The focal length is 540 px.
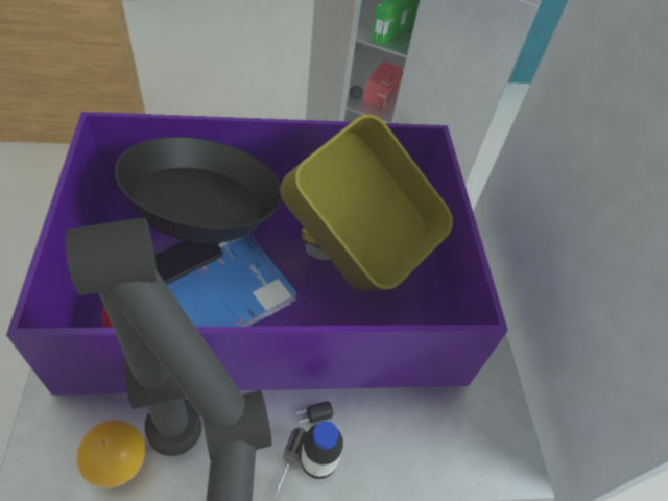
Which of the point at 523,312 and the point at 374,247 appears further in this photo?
the point at 523,312

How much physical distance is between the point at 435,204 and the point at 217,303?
0.369m

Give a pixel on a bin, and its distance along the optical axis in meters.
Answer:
(367, 206), 0.849 meters

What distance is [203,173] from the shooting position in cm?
88.4

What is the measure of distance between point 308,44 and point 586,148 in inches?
80.97

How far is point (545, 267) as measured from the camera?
33.05 inches

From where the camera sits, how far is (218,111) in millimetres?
2198

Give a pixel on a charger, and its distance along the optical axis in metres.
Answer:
(317, 412), 0.754 metres

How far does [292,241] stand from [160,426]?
394 millimetres

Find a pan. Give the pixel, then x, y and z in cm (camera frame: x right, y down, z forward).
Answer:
[197, 188], at (-21.2, -9.7, 84.8)

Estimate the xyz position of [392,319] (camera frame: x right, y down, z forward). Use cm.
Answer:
(9.5, 11.2, 88.0)

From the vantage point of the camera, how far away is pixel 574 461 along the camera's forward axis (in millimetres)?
755

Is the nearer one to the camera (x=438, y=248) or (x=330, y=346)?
(x=330, y=346)

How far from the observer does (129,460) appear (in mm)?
656

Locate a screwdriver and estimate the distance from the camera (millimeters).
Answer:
[292, 451], 719 millimeters

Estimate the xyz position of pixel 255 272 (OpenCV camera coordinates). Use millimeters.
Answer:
(-128, 36, 885)

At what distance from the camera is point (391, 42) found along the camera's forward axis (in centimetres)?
142.5

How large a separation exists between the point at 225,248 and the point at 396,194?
295 mm

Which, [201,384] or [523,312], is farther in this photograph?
[523,312]

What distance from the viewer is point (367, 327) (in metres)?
0.674

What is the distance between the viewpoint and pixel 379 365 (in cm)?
74.9
